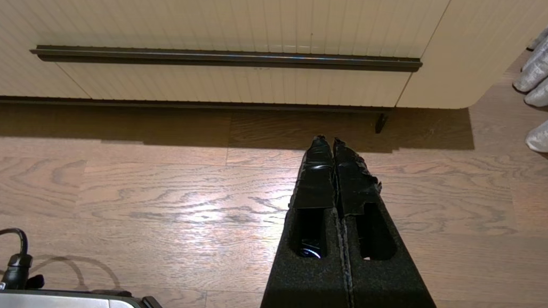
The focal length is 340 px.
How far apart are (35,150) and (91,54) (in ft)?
1.269

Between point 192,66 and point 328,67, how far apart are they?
0.731 feet

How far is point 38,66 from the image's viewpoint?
624 millimetres

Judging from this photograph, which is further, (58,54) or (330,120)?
(330,120)

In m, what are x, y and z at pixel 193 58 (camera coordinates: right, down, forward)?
(-0.121, -0.145, 0.547)

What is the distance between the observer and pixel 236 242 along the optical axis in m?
0.696

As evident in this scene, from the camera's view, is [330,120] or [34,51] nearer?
[34,51]

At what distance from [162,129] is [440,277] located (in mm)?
666

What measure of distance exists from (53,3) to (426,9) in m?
0.483

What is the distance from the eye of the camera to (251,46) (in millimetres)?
529

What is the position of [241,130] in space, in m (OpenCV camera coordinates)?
(-0.070, -0.051, 0.791)

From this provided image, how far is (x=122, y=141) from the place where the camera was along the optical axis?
806mm

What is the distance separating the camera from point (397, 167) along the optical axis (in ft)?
2.401

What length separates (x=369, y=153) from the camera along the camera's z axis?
0.746m

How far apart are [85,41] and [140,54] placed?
84 mm

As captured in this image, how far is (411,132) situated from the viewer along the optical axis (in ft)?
2.489

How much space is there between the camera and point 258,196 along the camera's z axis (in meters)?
0.729

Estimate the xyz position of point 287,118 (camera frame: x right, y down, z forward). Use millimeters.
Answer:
(33, -81, 796)

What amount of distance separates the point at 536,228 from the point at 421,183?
248 millimetres

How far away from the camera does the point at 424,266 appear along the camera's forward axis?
0.649 m
